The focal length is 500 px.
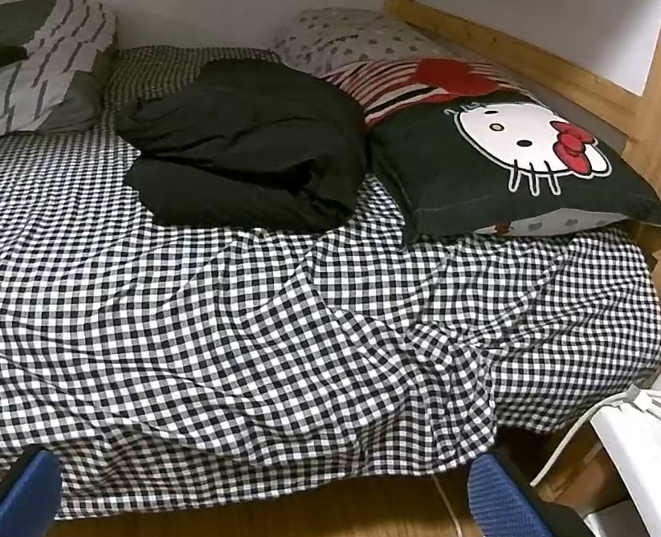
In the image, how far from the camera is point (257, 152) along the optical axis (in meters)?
0.59

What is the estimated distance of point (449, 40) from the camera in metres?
1.34

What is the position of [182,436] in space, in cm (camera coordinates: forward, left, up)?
(47.1, 15.0, -17.2)

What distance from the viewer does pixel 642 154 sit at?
73.8 centimetres

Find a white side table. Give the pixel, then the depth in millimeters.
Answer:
(652, 471), 398 millimeters

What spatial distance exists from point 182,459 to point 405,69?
90.0 cm

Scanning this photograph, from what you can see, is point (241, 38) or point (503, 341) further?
point (241, 38)

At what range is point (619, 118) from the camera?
79.3 cm

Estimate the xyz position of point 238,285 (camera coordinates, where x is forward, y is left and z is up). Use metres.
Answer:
(0.553, 0.104, -0.019)

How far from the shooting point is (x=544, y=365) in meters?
0.61

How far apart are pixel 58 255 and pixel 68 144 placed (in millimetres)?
398

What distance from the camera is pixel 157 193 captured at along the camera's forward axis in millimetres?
604

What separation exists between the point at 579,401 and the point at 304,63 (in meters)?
1.09

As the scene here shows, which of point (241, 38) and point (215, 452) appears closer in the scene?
point (215, 452)

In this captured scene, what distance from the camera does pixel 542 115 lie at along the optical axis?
77.4 cm

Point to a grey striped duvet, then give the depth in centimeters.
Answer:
[26, 73], 85.8 centimeters

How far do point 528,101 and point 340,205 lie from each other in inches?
19.98

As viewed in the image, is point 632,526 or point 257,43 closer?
point 632,526

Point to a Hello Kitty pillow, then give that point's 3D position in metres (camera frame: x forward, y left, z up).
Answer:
(516, 161), at (0.675, -0.272, 0.158)

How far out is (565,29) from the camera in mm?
921
